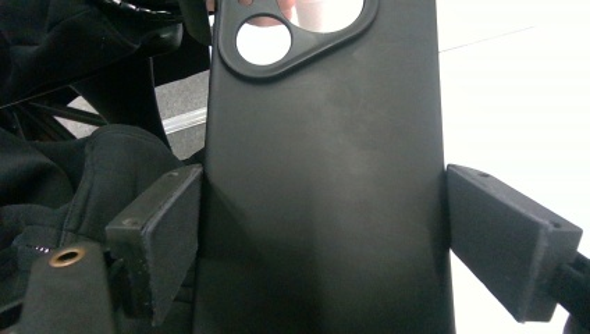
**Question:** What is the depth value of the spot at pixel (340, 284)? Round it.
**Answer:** roughly 8 centimetres

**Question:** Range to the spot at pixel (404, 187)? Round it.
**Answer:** roughly 8 centimetres

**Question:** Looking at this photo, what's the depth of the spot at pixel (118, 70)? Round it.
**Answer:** roughly 37 centimetres

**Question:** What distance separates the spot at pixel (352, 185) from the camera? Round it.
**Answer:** roughly 8 centimetres

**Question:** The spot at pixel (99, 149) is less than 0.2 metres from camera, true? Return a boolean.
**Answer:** false

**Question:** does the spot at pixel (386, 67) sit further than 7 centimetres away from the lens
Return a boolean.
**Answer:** true

